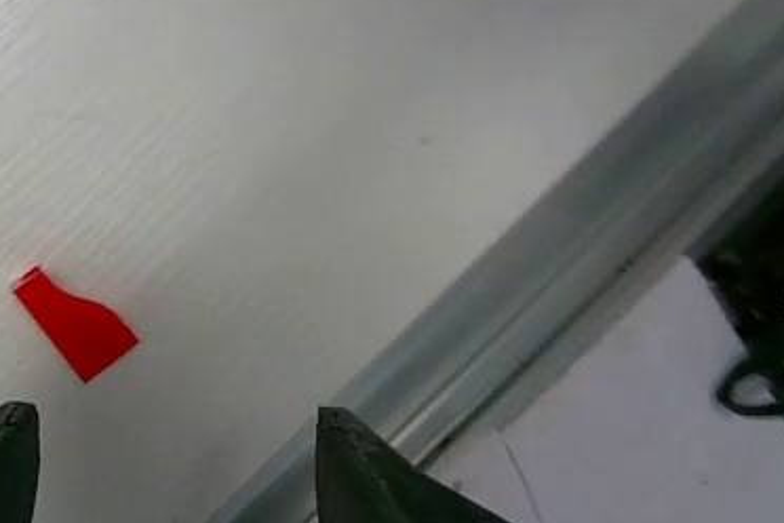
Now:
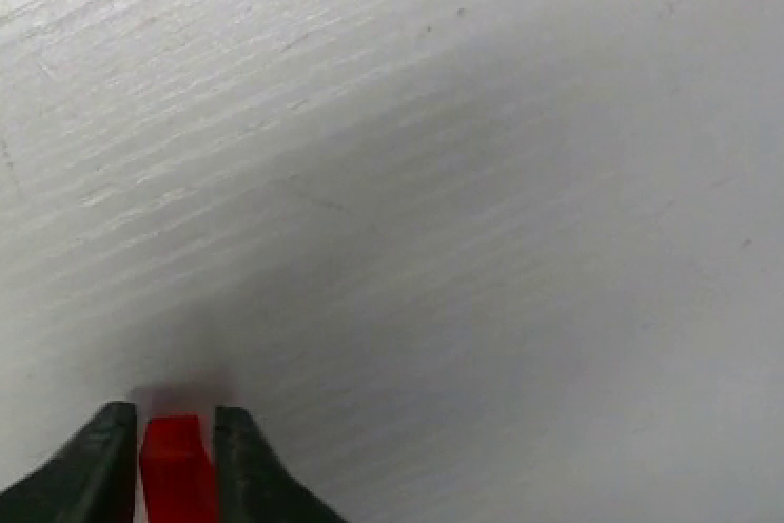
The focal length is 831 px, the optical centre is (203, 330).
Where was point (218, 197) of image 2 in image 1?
[11, 131]
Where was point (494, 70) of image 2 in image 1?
[146, 12]
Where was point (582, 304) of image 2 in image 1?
[249, 135]
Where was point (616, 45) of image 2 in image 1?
out of view
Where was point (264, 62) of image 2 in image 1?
[12, 41]
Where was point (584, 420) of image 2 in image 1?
[279, 207]
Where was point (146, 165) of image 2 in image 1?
out of view
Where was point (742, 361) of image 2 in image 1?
[350, 142]
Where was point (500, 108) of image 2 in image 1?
[157, 32]
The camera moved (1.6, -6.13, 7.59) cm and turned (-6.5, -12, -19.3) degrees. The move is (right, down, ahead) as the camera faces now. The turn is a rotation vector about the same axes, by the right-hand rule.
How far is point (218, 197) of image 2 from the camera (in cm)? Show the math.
Same point in image 1: (11, 131)
Lens distortion: small
With the camera's turn undone = (11, 131) rotated by (6.5, 12, 19.3) degrees = (275, 9)
Parallax in y = 9 - 197 = -188 px
Pixels from centre = 9 - 330 = -321 px
Depth = (focal length × move down - pixels from centre × move ahead) / parallax = (831 × (-6.13) - (-321) × 7.59) / (-188) = (-5094.03 - (-2436.39)) / (-188) = -2657.64 / (-188) = 14.1 cm
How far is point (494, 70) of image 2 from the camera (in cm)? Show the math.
Same point in image 1: (146, 12)
Lens distortion: small
With the camera's turn undone = (146, 12) rotated by (6.5, 12, 19.3) degrees = (453, -79)
Parallax in y = -79 - 70 = -149 px
Pixels from centre = -79 - 330 = -409 px
Depth = (focal length × move down - pixels from centre × move ahead) / parallax = (831 × (-6.13) - (-409) × 7.59) / (-149) = (-5094.03 - (-3104.31)) / (-149) = -1989.72 / (-149) = 13.4 cm
